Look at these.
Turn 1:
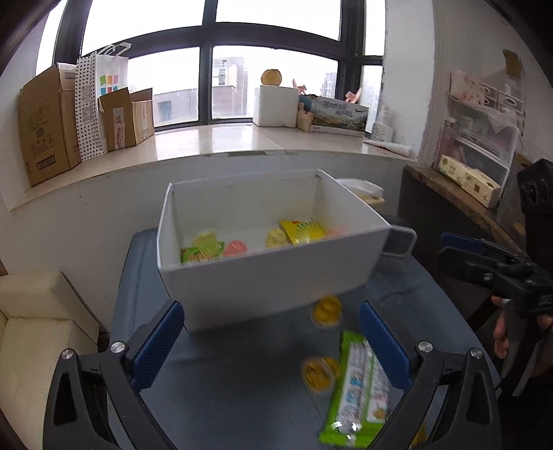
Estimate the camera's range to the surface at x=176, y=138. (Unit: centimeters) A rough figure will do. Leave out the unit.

59

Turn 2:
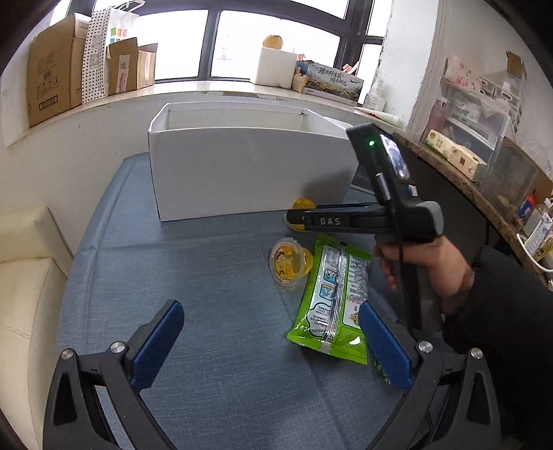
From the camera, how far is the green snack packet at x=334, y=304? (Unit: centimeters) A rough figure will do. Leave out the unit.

19

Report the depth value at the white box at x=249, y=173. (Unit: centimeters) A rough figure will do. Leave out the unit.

24

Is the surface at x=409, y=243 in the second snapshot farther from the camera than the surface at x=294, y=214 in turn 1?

No.

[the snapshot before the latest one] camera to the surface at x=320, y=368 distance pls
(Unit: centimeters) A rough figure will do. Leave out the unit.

19

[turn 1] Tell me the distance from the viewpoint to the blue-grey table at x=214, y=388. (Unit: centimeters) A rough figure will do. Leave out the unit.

19

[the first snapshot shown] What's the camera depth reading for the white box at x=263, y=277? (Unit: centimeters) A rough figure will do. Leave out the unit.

22

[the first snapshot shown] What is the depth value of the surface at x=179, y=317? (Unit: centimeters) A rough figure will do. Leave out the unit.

10

